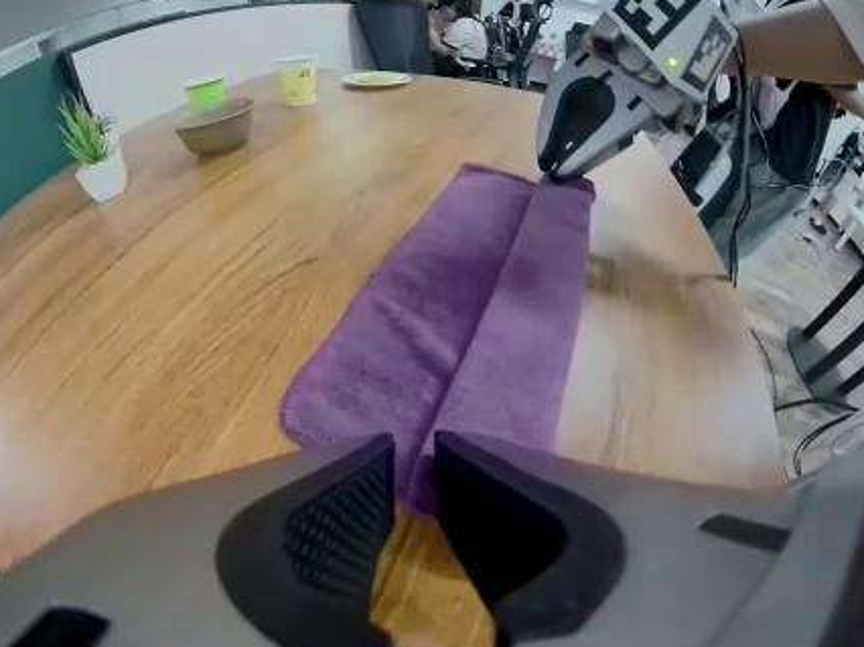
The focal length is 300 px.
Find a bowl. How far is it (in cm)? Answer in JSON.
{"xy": [209, 130], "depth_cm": 30.1}
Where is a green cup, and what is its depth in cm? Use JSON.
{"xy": [201, 92], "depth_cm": 37.7}
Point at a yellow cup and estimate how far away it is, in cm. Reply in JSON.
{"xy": [297, 69], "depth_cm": 43.4}
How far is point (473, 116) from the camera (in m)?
0.45
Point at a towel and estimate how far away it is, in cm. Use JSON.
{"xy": [504, 236], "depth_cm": 23.1}
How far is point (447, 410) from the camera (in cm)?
14.1
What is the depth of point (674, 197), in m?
0.31
